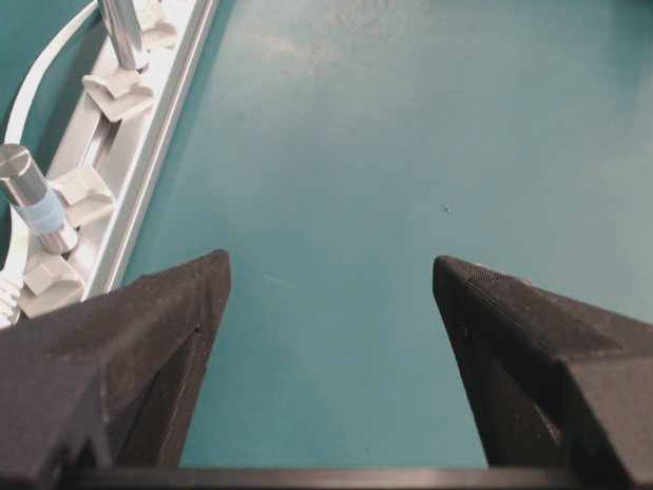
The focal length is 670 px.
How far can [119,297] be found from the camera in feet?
0.388

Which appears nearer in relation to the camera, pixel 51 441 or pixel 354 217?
pixel 51 441

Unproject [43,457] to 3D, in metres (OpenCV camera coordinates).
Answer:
(-0.036, 0.027, 0.085)

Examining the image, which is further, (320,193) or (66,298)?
(320,193)

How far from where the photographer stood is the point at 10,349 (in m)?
0.092

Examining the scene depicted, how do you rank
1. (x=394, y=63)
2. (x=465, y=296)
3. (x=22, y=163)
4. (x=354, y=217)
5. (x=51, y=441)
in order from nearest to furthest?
1. (x=51, y=441)
2. (x=465, y=296)
3. (x=22, y=163)
4. (x=354, y=217)
5. (x=394, y=63)

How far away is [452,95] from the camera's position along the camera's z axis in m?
0.301

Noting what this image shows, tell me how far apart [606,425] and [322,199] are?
0.204m

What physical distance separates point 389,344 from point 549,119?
0.129m

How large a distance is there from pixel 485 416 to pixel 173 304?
0.214ft

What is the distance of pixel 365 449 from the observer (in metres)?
0.234

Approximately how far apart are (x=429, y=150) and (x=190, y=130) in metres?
0.102

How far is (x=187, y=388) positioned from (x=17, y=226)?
4.48 inches

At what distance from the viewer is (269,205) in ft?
0.890

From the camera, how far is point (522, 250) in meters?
0.271

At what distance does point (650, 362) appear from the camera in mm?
88

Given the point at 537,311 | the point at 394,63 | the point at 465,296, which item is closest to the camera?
the point at 537,311

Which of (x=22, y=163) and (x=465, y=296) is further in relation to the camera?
(x=22, y=163)

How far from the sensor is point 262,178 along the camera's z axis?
276mm

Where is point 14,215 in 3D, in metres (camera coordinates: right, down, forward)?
(-0.102, -0.009, 0.217)

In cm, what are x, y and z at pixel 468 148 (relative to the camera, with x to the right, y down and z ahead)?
(6.1, -4.2, 29.0)

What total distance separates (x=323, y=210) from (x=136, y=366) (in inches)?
7.02

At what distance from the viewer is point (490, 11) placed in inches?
12.73
